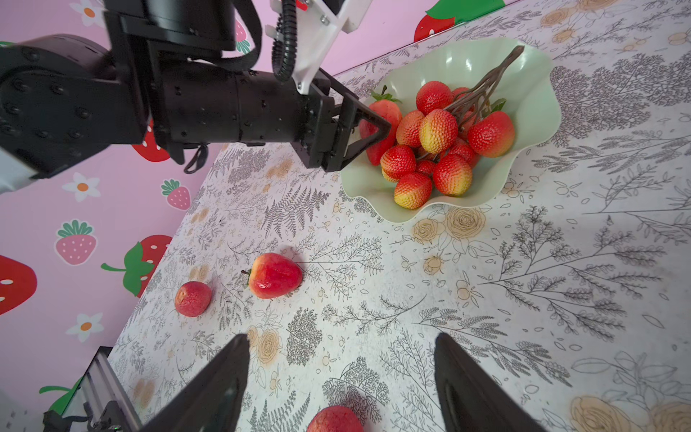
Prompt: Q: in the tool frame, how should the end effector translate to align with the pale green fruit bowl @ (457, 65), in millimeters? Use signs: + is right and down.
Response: [+150, -103]

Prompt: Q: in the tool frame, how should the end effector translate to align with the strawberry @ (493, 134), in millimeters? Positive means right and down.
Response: [+145, -45]

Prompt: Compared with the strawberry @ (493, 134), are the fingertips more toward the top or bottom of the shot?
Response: Bottom

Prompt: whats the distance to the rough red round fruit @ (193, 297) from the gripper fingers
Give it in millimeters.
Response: 415

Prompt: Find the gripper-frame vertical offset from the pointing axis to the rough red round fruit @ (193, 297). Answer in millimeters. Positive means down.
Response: +223

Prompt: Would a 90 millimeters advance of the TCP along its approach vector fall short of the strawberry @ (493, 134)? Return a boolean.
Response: True

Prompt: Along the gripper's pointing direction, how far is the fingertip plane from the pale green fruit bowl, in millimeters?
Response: 286

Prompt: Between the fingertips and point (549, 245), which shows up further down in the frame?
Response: The fingertips

